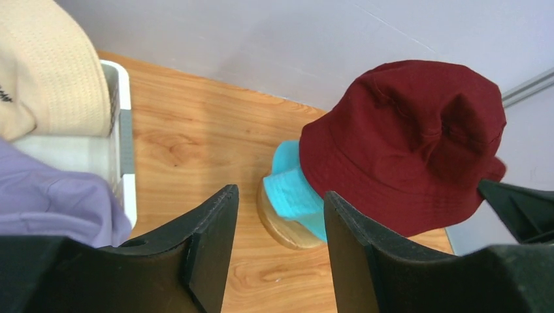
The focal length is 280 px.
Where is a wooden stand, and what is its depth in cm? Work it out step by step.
Location: (289, 233)
Endpoints: (257, 197), (307, 249)
Size in pixels = √((307 - 257)² + (249 - 197)²) = 72 px
Real size ≈ 11.3 cm
Depth = focal length · real size / size in pixels = 280 · 11.3 / 72 = 43.9 cm
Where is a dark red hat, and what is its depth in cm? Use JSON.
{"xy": [398, 149], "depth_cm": 27.9}
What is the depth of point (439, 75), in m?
0.249
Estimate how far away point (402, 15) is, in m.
0.445
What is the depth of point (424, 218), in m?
0.313
